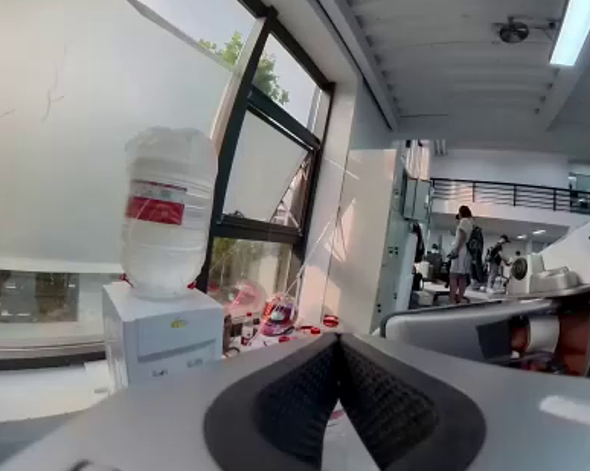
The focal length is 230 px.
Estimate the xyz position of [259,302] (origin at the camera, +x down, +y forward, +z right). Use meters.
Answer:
(0.527, 1.801, -0.282)

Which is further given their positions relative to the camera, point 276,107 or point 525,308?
point 276,107

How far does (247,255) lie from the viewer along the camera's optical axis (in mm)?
1972

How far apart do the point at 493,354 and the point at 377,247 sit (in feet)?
5.073

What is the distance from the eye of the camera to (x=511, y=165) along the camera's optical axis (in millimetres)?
4650

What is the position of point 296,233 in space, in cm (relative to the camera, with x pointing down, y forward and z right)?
(-1.2, 185.0, 1.1)

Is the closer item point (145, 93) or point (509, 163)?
point (145, 93)

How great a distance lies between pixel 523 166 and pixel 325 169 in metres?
6.759

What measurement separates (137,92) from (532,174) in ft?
26.868

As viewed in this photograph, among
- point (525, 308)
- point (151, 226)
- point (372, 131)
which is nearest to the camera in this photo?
point (525, 308)

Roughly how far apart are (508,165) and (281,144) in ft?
22.768

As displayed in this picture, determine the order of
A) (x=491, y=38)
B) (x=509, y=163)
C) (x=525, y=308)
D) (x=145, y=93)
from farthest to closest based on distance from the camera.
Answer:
(x=509, y=163), (x=491, y=38), (x=145, y=93), (x=525, y=308)

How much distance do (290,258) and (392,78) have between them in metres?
2.117

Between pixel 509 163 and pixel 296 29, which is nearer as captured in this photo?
pixel 296 29

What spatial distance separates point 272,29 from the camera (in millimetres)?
1312

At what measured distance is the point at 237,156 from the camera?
1430mm

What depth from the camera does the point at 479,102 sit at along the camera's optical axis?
181.5 centimetres

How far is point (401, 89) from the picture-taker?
209.6cm

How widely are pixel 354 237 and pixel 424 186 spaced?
957 millimetres

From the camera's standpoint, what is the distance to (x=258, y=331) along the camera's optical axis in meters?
1.510

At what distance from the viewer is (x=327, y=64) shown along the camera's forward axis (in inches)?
67.70

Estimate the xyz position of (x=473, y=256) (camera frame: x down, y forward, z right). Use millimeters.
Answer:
(335, 2726, 2562)

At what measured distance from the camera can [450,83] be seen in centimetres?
173.1
